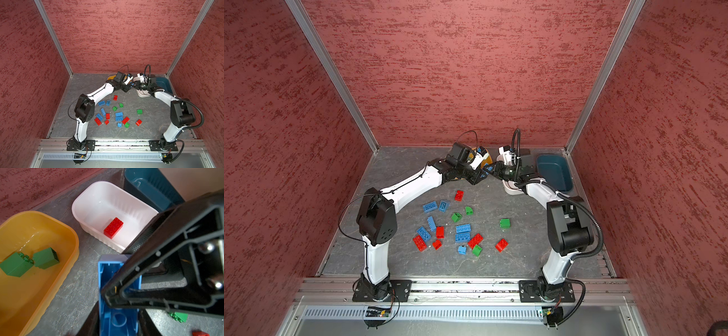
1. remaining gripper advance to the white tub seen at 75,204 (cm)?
21.4 centimetres
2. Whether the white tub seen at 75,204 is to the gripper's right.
No
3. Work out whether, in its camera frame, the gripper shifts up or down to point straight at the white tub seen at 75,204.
Up
